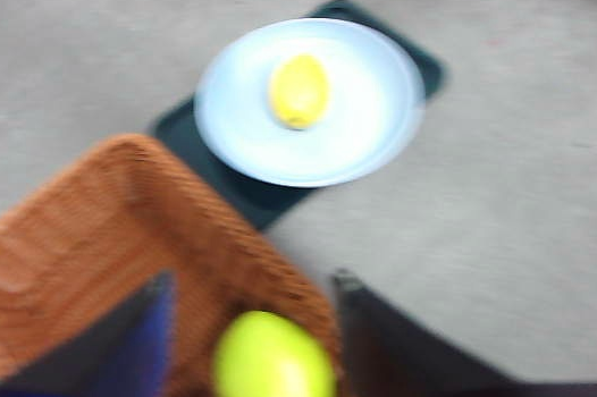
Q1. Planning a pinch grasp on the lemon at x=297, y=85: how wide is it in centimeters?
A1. Roughly 5.6 cm.

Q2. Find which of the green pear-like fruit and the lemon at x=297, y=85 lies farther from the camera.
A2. The lemon lies farther out.

